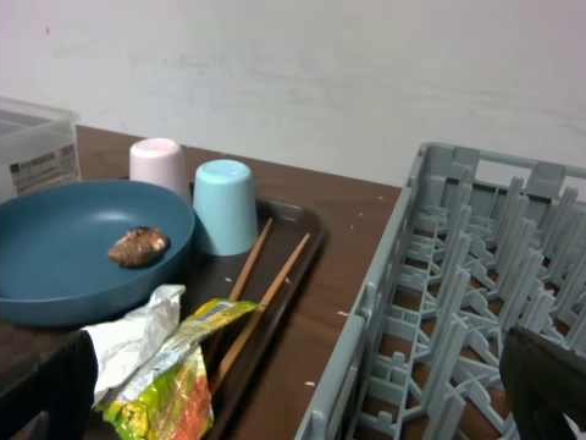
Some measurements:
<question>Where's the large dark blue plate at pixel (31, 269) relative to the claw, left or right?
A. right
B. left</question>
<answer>B</answer>
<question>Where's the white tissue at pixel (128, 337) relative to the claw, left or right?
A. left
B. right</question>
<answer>A</answer>
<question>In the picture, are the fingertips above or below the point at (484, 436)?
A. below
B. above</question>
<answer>B</answer>
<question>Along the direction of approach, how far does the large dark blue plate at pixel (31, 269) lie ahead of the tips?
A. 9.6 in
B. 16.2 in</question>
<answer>A</answer>
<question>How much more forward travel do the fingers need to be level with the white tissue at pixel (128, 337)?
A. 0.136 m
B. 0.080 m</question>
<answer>A</answer>
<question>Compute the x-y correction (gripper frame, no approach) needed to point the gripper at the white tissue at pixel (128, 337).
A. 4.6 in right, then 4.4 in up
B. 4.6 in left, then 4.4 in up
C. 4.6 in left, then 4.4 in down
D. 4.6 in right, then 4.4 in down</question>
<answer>C</answer>
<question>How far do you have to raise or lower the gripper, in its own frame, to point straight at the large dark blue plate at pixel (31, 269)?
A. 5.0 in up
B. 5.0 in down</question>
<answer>B</answer>
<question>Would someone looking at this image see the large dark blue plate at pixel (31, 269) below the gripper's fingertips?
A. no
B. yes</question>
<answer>A</answer>
